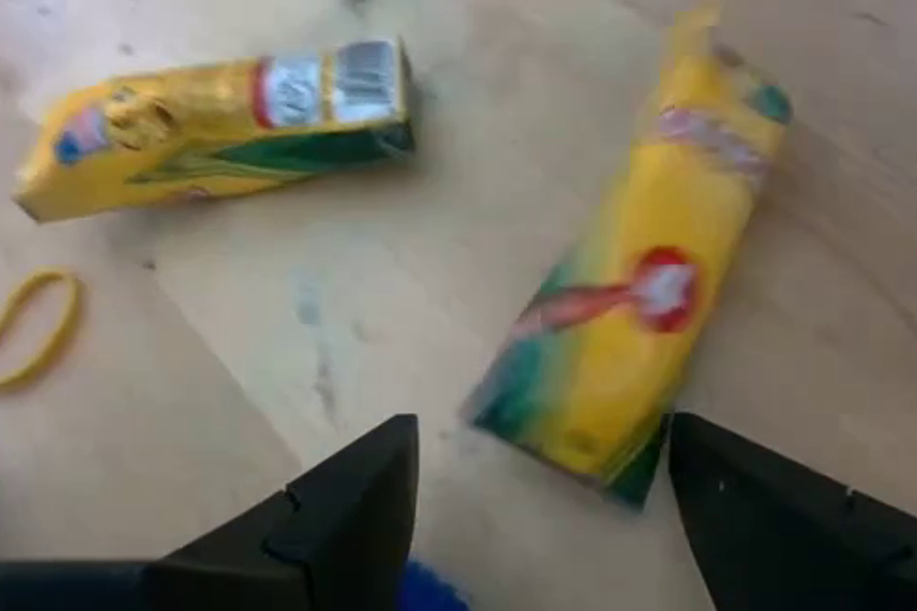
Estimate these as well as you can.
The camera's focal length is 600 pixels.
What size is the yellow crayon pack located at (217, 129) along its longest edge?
91 mm

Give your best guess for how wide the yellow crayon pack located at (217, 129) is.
30 mm

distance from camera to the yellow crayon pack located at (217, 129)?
140 mm

